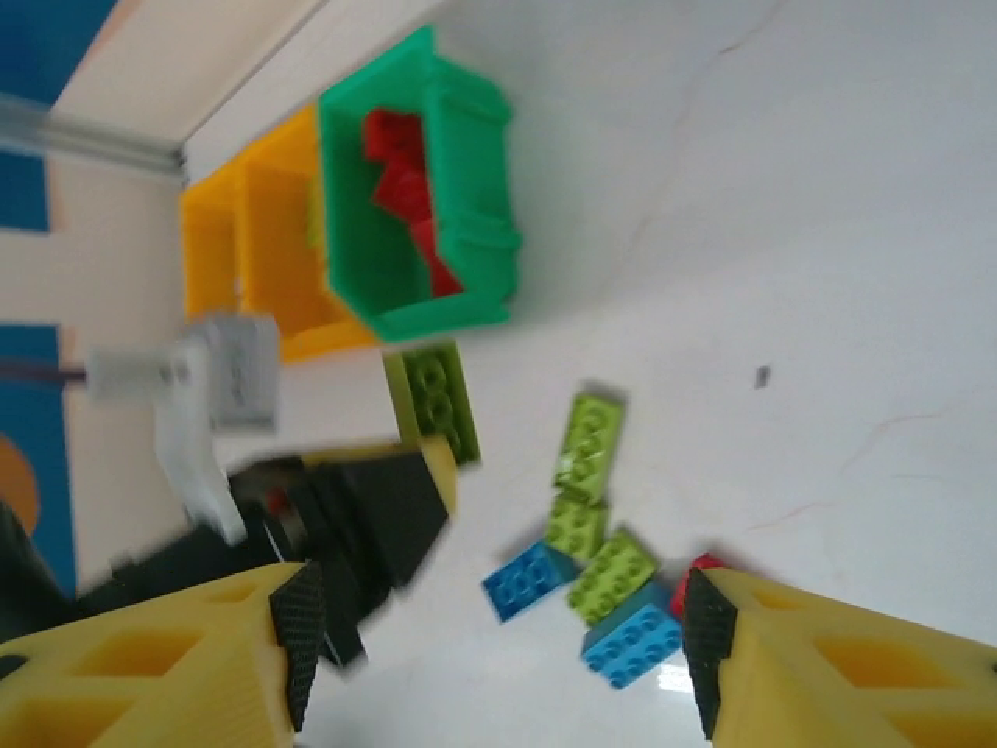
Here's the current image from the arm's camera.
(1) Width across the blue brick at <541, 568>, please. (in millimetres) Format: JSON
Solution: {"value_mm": 29}
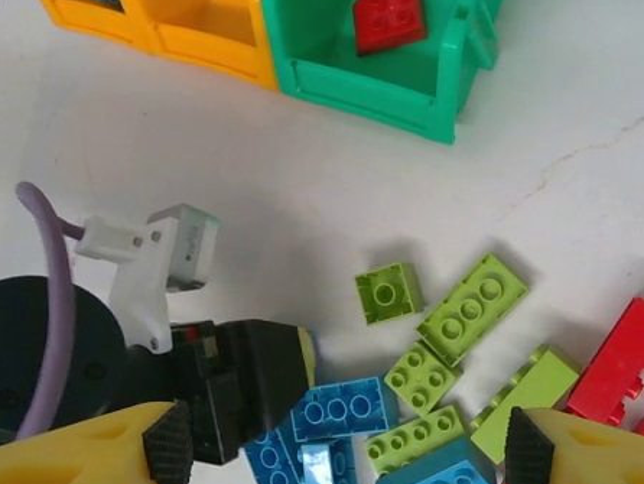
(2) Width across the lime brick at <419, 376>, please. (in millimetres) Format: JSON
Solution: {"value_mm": 32}
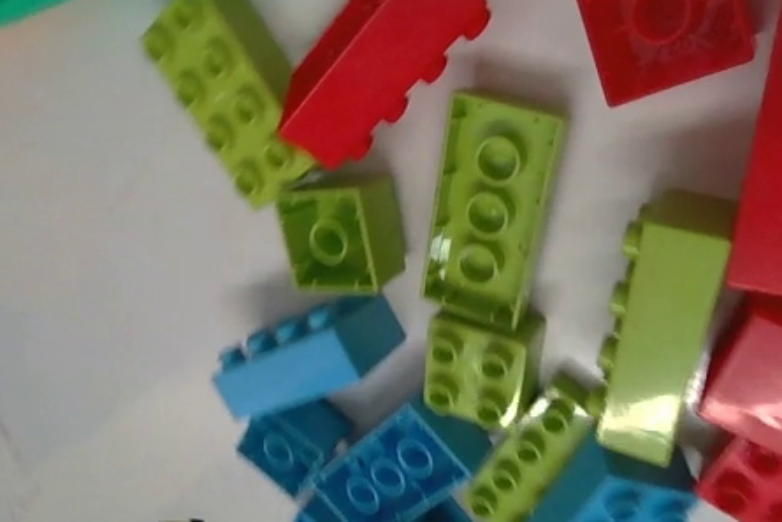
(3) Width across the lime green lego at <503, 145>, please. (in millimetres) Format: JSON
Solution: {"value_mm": 32}
